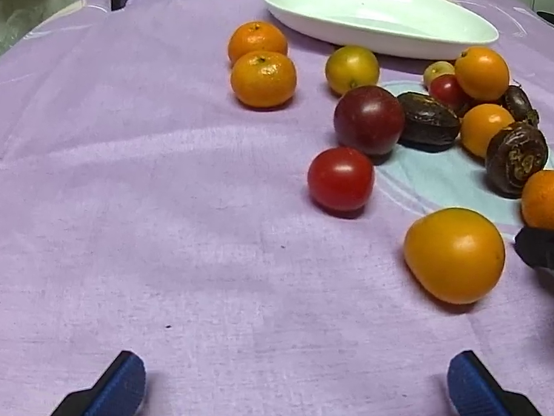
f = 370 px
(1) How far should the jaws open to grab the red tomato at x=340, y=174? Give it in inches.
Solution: 1.2 in
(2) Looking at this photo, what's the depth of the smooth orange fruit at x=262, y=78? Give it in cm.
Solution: 21.4 cm
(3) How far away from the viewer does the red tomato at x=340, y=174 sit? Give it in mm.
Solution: 158 mm
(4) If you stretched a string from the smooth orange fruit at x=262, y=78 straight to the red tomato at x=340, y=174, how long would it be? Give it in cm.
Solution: 10.0 cm
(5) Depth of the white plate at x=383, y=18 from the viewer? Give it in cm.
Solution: 37.5 cm
